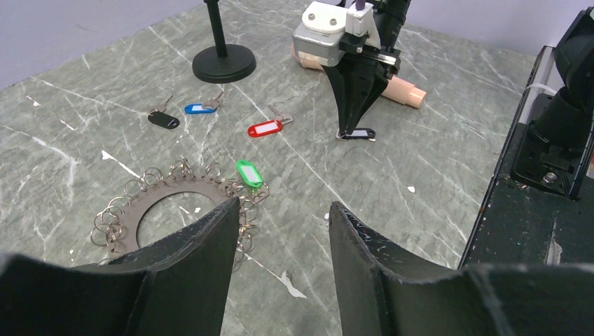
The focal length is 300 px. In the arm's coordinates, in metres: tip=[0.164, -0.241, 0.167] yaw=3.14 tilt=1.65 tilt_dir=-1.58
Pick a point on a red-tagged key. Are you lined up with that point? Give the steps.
Red-tagged key: pixel (267, 129)
Spot straight below the gripper: (290, 314)
Error right in the image ≈ -0.036 m
Error up in the image ≈ 0.240 m
Image right, in the arm's axes = (cos(yaw), sin(yaw)) = (cos(3.14), sin(3.14)) = (-1.000, 0.002)
Image up, in the arm's axes = (-sin(yaw), cos(yaw)) = (-0.002, -1.000)
Move = error right × image right + error up × image up = -0.036 × (-1.000, 0.002) + 0.240 × (-0.002, -1.000) = (0.036, -0.240) m
Target = tip + move = (0.164, -0.241) + (0.036, -0.240) = (0.200, -0.481) m
Length of the move = √(0.036² + (-0.240)²) = 0.243 m
Lined up (within 0.02 m)? 0.243 ≥ 0.02, so no
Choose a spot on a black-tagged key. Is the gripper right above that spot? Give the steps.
Black-tagged key: pixel (356, 133)
Spot straight below the gripper: (290, 314)
Error right in the image ≈ 0.086 m
Error up in the image ≈ 0.227 m
Image right, in the arm's axes = (cos(yaw), sin(yaw)) = (cos(3.14), sin(3.14)) = (-1.000, 0.002)
Image up, in the arm's axes = (-sin(yaw), cos(yaw)) = (-0.002, -1.000)
Move = error right × image right + error up × image up = 0.086 × (-1.000, 0.002) + 0.227 × (-0.002, -1.000) = (-0.086, -0.227) m
Target = tip + move = (0.164, -0.241) + (-0.086, -0.227) = (0.078, -0.468) m
Length of the move = √((-0.086)² + (-0.227)²) = 0.243 m
Lined up (within 0.02 m)? 0.243 ≥ 0.02, so no
